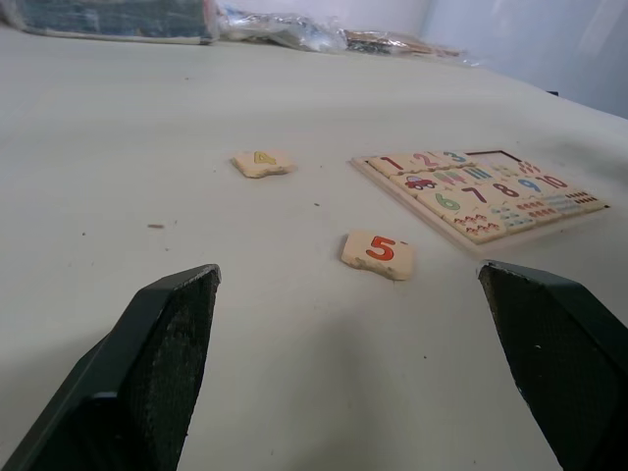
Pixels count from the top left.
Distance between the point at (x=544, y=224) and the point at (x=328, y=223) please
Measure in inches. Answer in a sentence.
The real-world distance between the point at (x=544, y=224) and the point at (x=328, y=223) is approximately 6.3in.

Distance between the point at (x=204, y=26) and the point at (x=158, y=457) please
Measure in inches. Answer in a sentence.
The real-world distance between the point at (x=204, y=26) and the point at (x=158, y=457) is approximately 22.5in.

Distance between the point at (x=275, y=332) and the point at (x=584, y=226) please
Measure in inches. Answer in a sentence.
The real-world distance between the point at (x=275, y=332) and the point at (x=584, y=226) is approximately 10.2in.

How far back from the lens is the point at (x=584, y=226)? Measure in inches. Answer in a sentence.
The point at (x=584, y=226) sits 11.2in from the camera.

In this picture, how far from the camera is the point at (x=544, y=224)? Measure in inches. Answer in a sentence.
Seen from the camera, the point at (x=544, y=224) lies at a depth of 10.6in.

